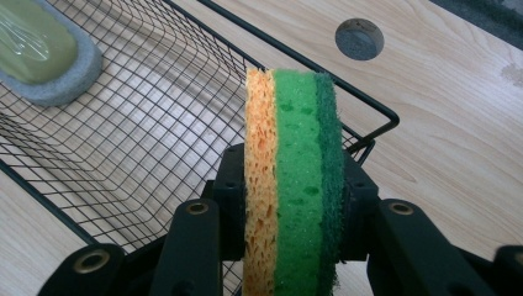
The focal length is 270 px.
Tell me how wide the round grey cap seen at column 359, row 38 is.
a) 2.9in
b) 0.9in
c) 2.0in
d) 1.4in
c

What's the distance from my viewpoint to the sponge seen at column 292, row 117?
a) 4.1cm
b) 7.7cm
b

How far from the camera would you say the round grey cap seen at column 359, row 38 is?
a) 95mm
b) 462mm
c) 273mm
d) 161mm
c

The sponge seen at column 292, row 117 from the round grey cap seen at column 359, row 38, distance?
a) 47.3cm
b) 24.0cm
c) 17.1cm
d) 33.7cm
b

